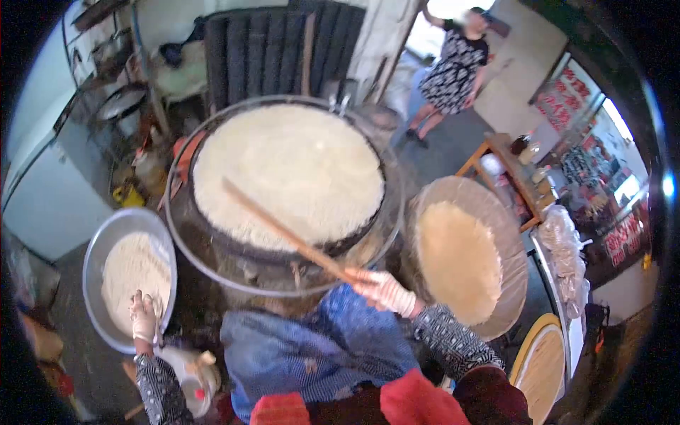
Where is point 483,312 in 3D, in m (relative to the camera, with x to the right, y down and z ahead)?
(0.710, 0.483, 0.765)

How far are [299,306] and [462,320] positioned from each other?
74.7 centimetres

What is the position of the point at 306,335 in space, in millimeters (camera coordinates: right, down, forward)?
(-75, 350, 535)

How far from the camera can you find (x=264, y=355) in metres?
0.414

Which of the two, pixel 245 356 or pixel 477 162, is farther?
pixel 477 162

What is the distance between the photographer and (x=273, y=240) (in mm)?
516

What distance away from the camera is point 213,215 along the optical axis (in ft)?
1.663

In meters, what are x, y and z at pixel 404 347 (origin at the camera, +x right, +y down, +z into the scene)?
(0.182, 0.347, 0.453)

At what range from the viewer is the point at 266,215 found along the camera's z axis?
1.756ft

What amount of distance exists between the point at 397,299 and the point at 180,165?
724 mm

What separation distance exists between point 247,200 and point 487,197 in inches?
43.38

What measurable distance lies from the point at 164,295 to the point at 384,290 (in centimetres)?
74.6

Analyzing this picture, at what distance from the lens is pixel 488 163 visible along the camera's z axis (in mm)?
946

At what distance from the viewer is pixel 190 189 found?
1.749 ft

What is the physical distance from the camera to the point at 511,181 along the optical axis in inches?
34.27

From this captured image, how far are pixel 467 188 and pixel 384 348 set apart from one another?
0.852m

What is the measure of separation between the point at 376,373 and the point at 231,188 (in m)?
0.592

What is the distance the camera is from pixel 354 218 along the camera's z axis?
0.591 meters

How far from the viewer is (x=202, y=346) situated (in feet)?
1.999
